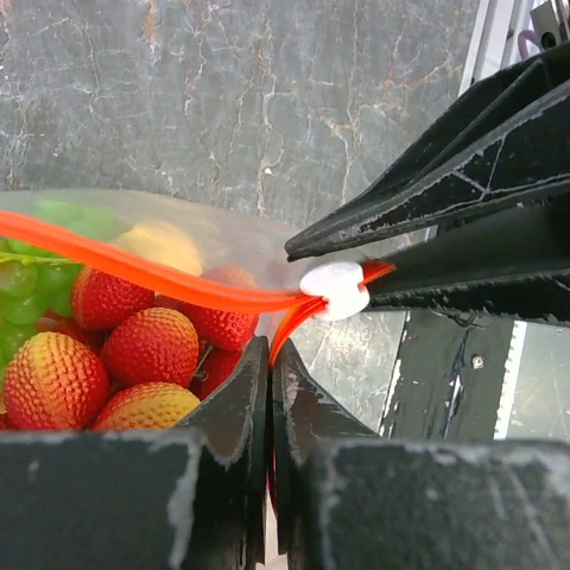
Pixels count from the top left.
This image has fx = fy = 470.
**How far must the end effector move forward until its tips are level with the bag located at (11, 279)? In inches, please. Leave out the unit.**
1.8

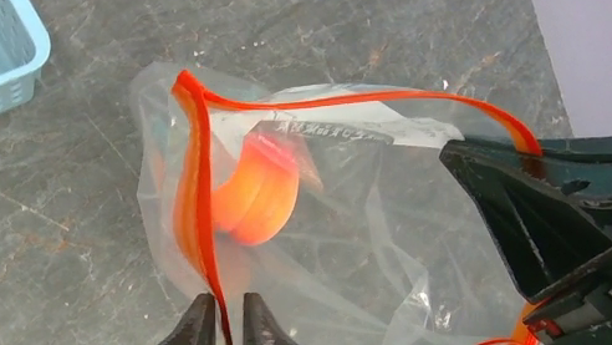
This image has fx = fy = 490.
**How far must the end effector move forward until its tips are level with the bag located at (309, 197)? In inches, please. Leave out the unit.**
9.4

